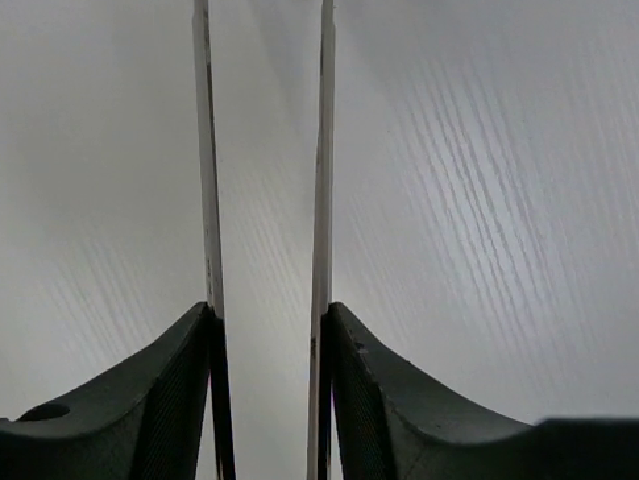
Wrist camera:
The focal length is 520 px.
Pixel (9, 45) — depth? About 24.0 cm from the camera.
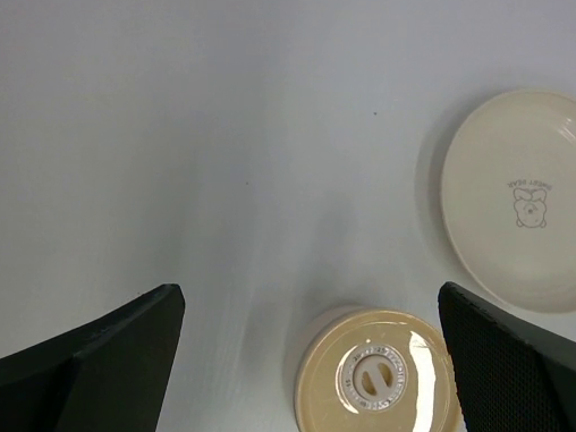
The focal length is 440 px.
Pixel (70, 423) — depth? About 8.5 cm from the camera.
